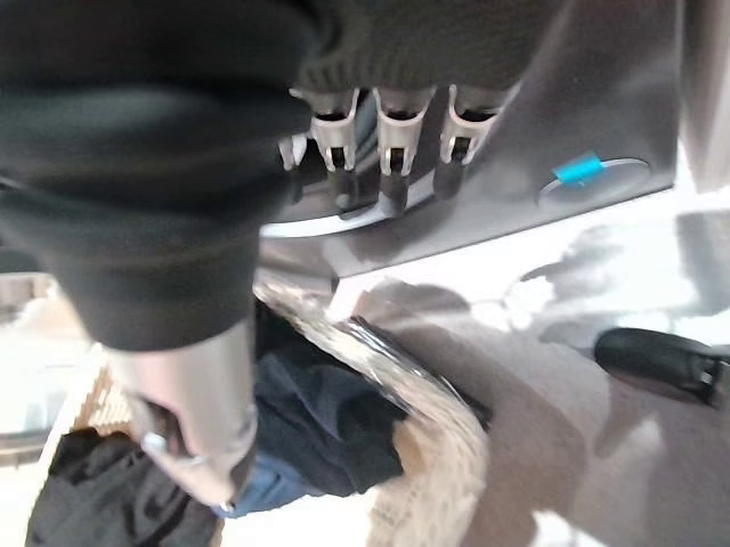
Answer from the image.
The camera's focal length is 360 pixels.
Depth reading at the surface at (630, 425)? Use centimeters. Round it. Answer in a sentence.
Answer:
Its depth is about 43 cm.
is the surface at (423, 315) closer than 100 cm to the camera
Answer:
Yes.
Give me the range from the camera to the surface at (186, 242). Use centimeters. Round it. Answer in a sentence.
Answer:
Its depth is about 6 cm.
